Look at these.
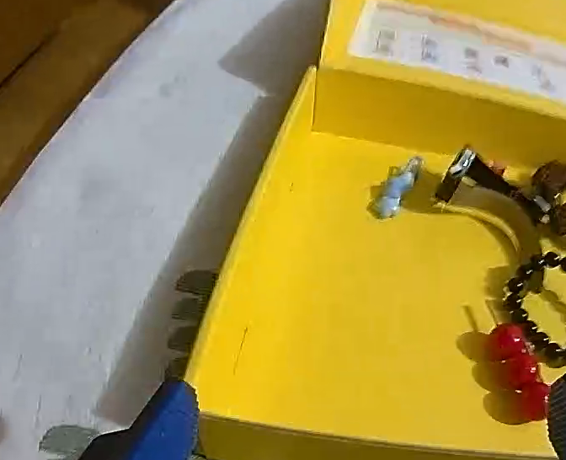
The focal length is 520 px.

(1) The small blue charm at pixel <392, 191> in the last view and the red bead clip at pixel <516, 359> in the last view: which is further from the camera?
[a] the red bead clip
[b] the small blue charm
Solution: b
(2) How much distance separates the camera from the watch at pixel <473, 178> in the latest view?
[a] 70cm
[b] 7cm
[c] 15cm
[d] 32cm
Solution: d
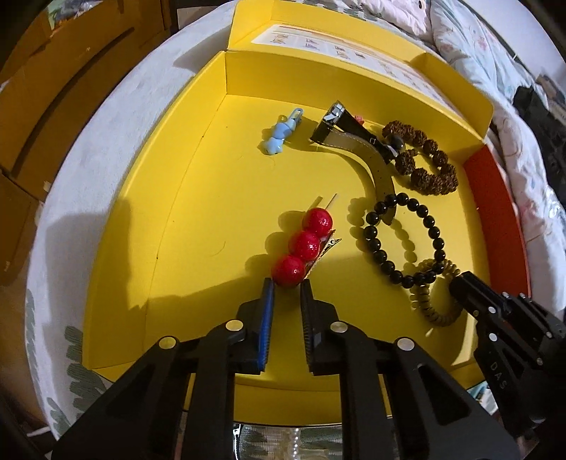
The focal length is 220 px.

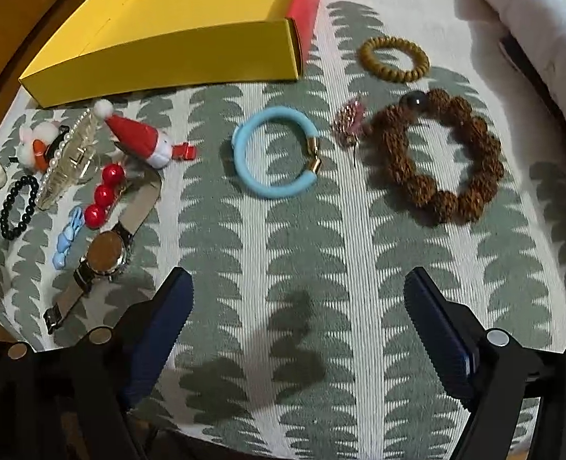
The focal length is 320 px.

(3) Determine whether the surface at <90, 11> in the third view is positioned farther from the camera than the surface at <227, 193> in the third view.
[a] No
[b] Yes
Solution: b
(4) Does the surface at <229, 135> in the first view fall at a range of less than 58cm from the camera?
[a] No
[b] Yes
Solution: b
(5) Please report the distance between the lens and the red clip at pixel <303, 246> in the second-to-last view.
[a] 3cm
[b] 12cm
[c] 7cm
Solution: b
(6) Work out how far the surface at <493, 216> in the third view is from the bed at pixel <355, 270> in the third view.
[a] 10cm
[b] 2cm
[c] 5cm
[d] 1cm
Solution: a
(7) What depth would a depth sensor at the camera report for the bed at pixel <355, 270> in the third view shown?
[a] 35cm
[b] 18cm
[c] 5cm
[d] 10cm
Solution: b
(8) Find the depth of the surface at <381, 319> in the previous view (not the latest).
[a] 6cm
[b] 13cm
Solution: b
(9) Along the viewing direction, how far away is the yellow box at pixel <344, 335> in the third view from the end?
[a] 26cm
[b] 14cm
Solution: a
